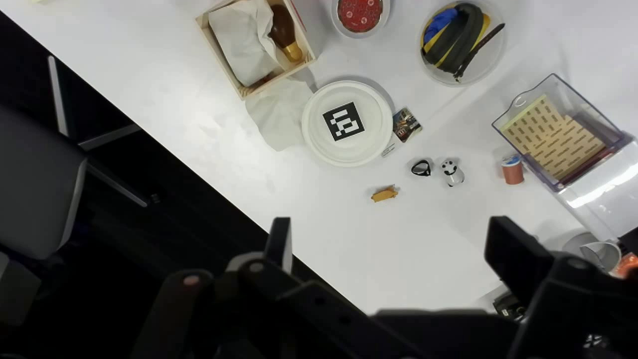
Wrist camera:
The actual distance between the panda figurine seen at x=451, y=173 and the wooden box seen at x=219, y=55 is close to 43.2 centimetres.
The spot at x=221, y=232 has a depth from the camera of 180.0 centimetres.
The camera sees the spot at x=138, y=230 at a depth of 183.6 centimetres.
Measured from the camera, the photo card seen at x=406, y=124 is 62.2 centimetres away.
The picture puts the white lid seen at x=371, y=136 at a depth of 63.4 centimetres.
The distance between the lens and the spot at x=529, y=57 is 55.4 centimetres.
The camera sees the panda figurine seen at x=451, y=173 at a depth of 64.7 centimetres.
